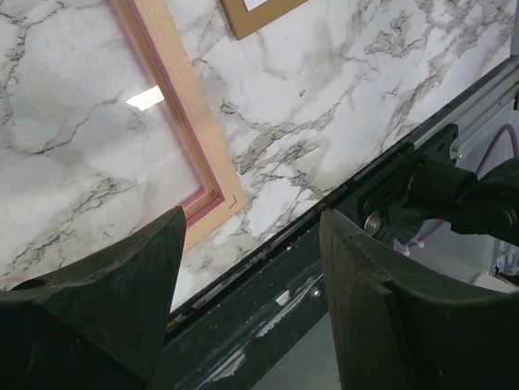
* **range to the brown backing board @ [245, 22] from gripper tips (meters):** 0.138
